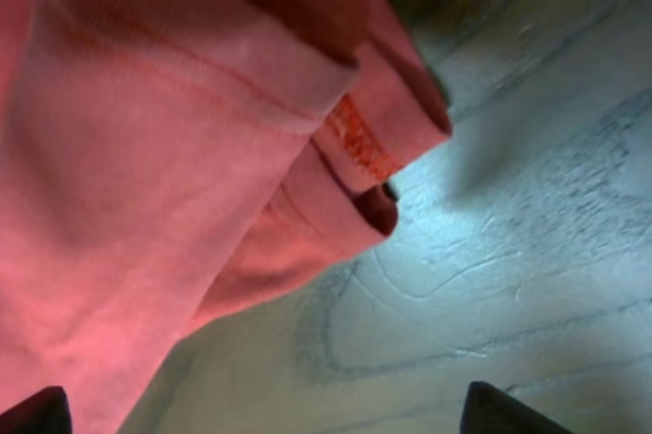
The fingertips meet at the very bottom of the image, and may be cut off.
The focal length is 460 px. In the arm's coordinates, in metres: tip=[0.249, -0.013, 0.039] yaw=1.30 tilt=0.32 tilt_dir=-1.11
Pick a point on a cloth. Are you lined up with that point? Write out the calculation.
Cloth: pixel (111, 175)
Spot straight below the gripper: (301, 284)
Error right in the image ≈ -0.045 m
Error up in the image ≈ 0.034 m
Image right, in the arm's axes = (cos(yaw), sin(yaw)) = (cos(1.30), sin(1.30)) = (0.267, 0.964)
Image up, in the arm's axes = (-sin(yaw), cos(yaw)) = (-0.964, 0.267)
Move = error right × image right + error up × image up = -0.045 × (0.267, 0.964) + 0.034 × (-0.964, 0.267) = (-0.045, -0.034) m
Target = tip + move = (0.249, -0.013) + (-0.045, -0.034) = (0.204, -0.047) m
Length of the move = √((-0.045)² + (-0.034)²) = 0.056 m
Lined up (within 0.02 m)? 0.056 ≥ 0.02, so no
